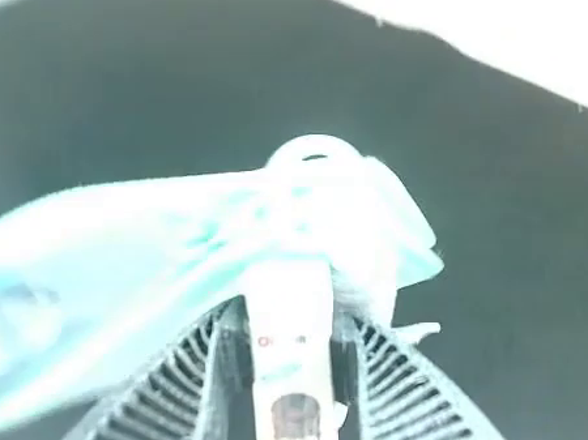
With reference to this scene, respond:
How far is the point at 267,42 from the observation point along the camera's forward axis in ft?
1.722

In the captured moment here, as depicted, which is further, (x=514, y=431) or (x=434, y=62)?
(x=434, y=62)

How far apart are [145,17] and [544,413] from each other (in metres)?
0.464

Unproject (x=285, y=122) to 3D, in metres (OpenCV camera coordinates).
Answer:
(-0.006, -0.076, 0.457)

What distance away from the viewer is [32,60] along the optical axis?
0.526m

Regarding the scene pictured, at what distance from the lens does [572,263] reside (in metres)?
0.361

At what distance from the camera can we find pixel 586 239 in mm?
371

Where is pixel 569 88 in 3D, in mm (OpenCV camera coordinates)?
(196, -94, 414)

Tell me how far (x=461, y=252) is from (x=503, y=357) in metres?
0.073

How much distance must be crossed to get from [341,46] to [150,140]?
0.604 feet

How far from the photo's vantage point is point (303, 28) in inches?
21.10

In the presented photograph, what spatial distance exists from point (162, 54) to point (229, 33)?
6.2 cm

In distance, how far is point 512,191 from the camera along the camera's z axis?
400 mm

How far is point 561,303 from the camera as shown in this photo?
34.5 centimetres

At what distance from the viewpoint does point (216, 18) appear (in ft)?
1.803

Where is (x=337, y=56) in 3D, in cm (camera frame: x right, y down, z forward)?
(3.8, -14.0, 50.5)

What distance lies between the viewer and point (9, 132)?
18.71 inches

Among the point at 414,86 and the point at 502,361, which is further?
the point at 414,86

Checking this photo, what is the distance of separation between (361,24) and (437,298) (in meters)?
0.287

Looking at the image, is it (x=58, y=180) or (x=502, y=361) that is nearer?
(x=502, y=361)

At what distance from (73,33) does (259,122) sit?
0.212m
